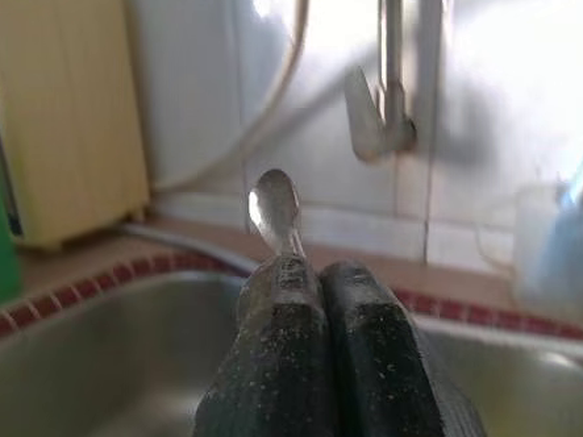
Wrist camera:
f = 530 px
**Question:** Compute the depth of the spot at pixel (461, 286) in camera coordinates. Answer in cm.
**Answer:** 40.9 cm

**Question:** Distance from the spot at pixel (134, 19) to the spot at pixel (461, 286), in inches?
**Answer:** 16.6 in

